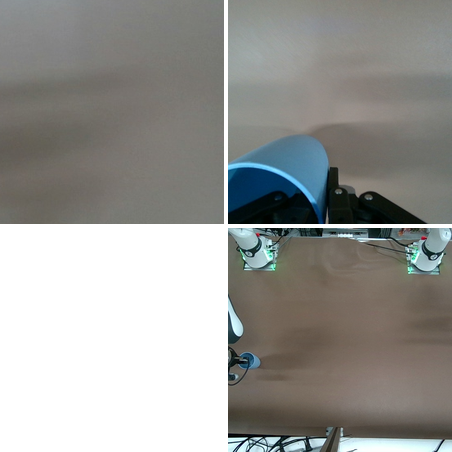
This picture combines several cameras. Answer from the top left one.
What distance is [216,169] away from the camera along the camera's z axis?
662mm

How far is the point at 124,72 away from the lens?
55.6 centimetres

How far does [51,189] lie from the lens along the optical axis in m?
0.589

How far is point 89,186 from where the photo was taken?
0.607m

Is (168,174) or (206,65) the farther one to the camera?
(168,174)

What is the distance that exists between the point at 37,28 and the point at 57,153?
22.4cm

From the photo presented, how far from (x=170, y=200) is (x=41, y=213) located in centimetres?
25.8

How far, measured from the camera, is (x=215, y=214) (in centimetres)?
69.8

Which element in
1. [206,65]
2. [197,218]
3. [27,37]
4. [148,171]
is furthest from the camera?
[197,218]

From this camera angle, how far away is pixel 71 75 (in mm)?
534

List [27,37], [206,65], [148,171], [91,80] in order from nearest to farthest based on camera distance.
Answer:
[27,37] → [91,80] → [206,65] → [148,171]

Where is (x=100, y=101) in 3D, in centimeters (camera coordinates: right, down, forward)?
(-2.2, -1.9, 56.0)

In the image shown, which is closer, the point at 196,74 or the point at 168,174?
the point at 196,74

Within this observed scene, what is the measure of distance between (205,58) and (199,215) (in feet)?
1.061

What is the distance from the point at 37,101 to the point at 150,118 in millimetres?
207

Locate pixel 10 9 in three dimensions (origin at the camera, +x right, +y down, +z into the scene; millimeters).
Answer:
(-157, -161, 477)

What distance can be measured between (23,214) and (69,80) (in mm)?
275

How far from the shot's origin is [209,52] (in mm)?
583

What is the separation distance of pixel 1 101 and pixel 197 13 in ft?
1.181

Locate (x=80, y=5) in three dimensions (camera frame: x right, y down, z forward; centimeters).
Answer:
(-5.1, -17.0, 50.3)

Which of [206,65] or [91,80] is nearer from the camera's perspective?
[91,80]

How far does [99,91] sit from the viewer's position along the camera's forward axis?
1.818 feet

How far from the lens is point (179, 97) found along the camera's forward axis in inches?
23.42
